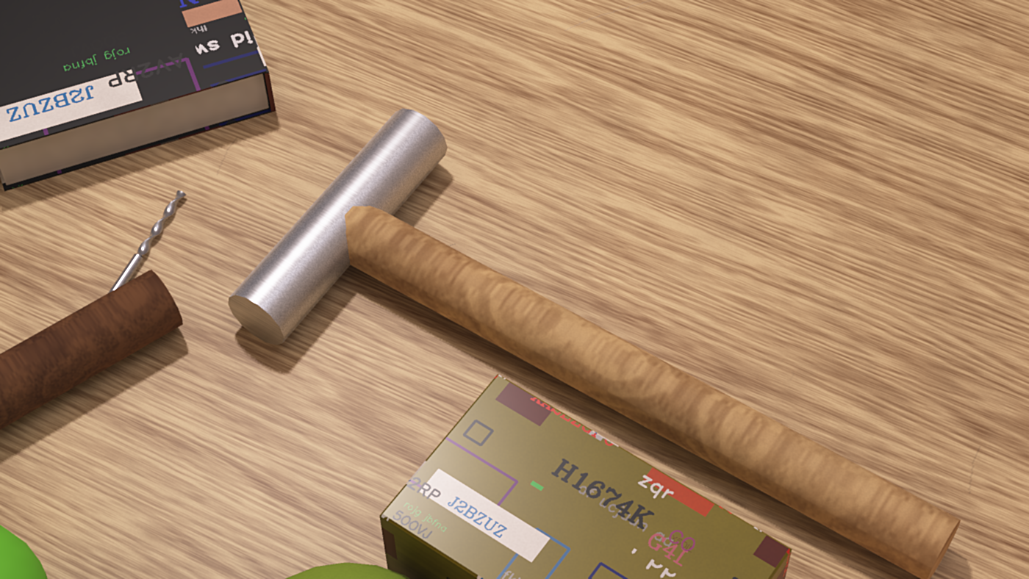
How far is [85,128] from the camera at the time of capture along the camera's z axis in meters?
0.77

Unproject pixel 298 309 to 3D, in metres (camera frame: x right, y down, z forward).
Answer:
(-0.083, 0.008, 0.725)

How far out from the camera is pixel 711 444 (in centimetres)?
68.6

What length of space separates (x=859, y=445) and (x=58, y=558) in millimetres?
297

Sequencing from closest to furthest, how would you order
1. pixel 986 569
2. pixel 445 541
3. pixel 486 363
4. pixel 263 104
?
1. pixel 445 541
2. pixel 986 569
3. pixel 486 363
4. pixel 263 104

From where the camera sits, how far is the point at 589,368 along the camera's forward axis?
0.70 metres

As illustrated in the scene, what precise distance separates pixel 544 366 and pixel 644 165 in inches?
4.55

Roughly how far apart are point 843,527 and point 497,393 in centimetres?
13.7

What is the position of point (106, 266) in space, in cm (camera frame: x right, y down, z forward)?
(-16.4, -0.9, 75.8)

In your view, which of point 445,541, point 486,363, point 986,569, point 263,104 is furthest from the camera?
point 263,104

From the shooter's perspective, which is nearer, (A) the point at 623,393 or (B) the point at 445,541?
(B) the point at 445,541

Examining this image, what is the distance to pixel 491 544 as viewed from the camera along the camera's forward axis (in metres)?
0.60

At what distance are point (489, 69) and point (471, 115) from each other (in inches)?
1.05

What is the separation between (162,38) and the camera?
31.18 inches

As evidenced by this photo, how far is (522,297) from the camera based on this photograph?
0.72 m

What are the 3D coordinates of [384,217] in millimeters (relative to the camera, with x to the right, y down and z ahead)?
(-51, -28, 740)

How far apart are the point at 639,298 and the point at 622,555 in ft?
0.55

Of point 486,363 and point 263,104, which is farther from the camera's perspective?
point 263,104

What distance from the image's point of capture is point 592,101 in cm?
80.4

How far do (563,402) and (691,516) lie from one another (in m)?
0.12

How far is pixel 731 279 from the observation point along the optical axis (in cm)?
75.1

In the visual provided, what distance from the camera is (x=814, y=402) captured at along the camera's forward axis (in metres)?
0.72
